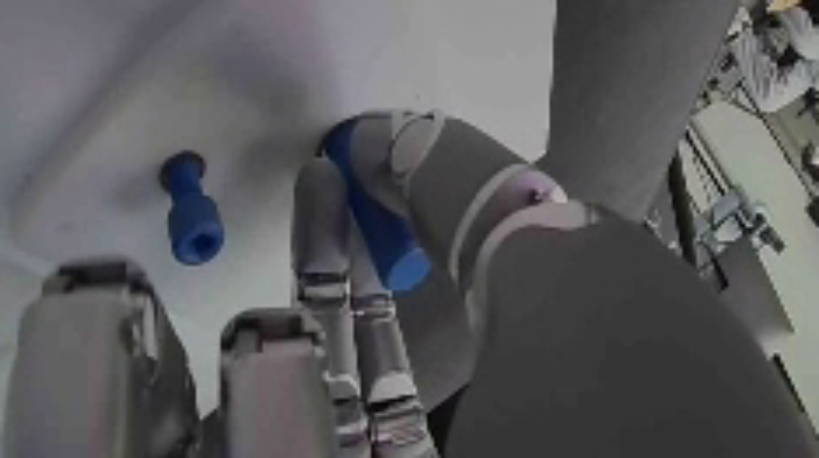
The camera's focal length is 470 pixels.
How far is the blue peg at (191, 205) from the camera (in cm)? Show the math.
Physical span ≈ 2.4 cm
Opposite edges: (182, 151), (201, 265)
Span in the image = √((201 - 182)² + (265 - 151)²) = 116 px
Distance = focal length × physical span / span in the image = 470 × 2.4 / 116 = 9.7 cm
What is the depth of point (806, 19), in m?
1.866
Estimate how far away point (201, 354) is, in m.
0.179
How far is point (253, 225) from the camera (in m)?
0.141
